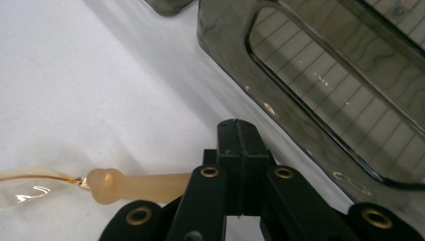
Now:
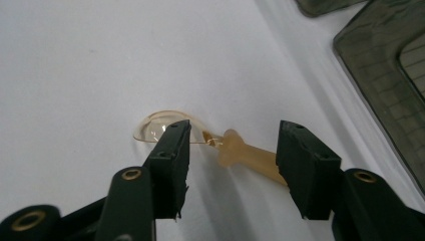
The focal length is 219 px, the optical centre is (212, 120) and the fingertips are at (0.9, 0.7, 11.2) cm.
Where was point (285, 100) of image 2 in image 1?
[162, 130]
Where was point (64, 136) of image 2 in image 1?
out of view
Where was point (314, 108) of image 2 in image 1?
[198, 127]
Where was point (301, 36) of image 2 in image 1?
[164, 43]
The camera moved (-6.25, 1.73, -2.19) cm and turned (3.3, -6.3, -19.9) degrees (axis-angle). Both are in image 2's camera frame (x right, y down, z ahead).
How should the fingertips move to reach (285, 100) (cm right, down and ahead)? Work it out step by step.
Same point in image 1: (162, 130)
Lens distortion: small
Without the rotation = (162, 130) rotated by (-3.3, 6.3, 19.9) degrees = (184, 129)
Shift in x = 184 - 285 = -101 px
Pixels from centre = 184 - 212 = -28 px
Depth = (focal length * move right - pixels from centre * move ahead) / shift = (219 * (-6.25) - (-28) * (-2.19)) / (-101) = (-1368.75 - 61.32) / (-101) = -1430.07 / (-101) = 14.2 cm
Right of the camera = (x - centre x) * depth / focal length = (285 - 212) * 14.2 / 219 = 4.7 cm
Down from the camera = (y - centre y) * depth / focal length = (100 - 120) * 14.2 / 219 = -1.3 cm
Offset = (right, down, depth) - fingertips = (4.7, -1.3, 14.2) - (0.9, 0.7, 11.2) = (3.8, -2.0, 3.0) cm
Would the fingertips close on that exact spot? no
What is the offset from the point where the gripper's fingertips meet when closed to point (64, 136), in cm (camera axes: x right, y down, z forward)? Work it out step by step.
Same point in image 1: out of view, so can't triangulate
Estimated depth: about 12.4 cm
Right of the camera = (x - centre x) * depth / focal length = (64 - 212) * 12.4 / 219 = -8.4 cm
Down from the camera = (y - centre y) * depth / focal length = (136 - 120) * 12.4 / 219 = 0.9 cm
Offset = (right, down, depth) - fingertips = (-8.4, 0.9, 12.4) - (0.9, 0.7, 11.2) = (-9.3, 0.2, 1.2) cm
Would the fingertips close on that exact spot? no
